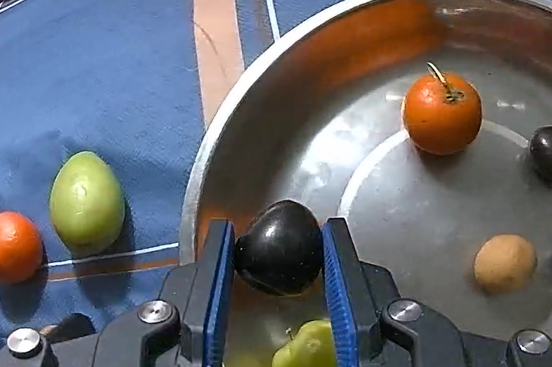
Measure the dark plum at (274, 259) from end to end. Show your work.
True span ≈ 2.6 cm
Endpoints: (250, 284), (315, 219)
Span in pixels = √((315 - 250)² + (284 - 219)²) = 92 px
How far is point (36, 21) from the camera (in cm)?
29.2
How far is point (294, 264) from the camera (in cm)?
11.0
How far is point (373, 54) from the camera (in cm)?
20.5
